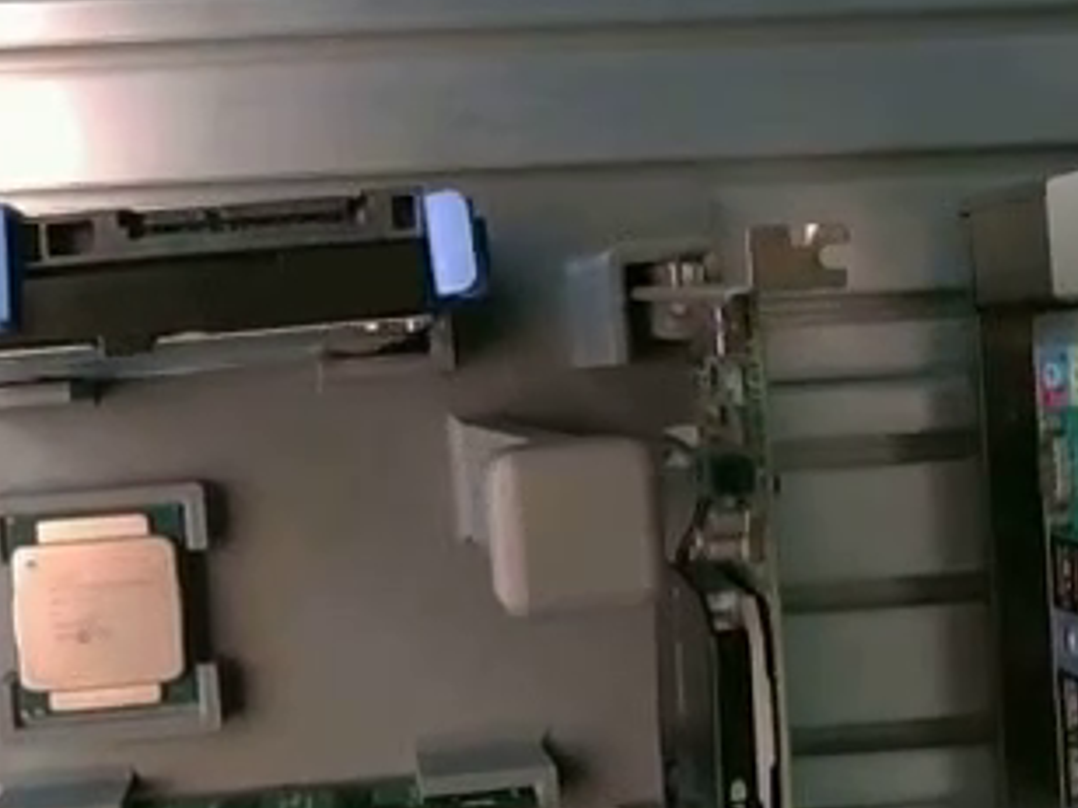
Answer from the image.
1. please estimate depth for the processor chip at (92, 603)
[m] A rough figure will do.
~0.35 m
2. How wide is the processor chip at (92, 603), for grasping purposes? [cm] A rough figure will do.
~4 cm
